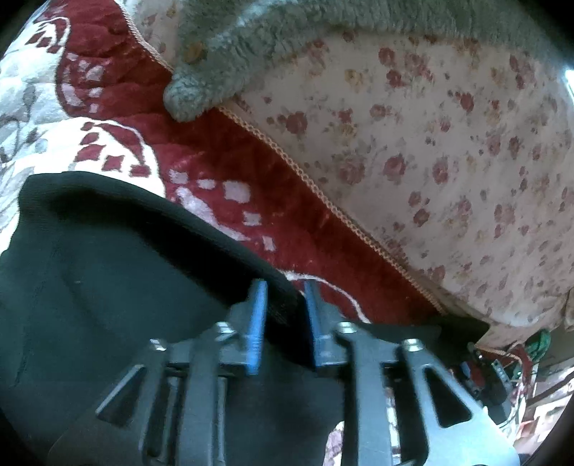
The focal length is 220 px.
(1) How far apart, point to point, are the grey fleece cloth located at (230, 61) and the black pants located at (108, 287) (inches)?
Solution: 8.2 inches
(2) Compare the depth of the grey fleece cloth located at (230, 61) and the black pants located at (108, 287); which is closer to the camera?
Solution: the black pants
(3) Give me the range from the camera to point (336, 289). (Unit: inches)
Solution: 7.8 inches
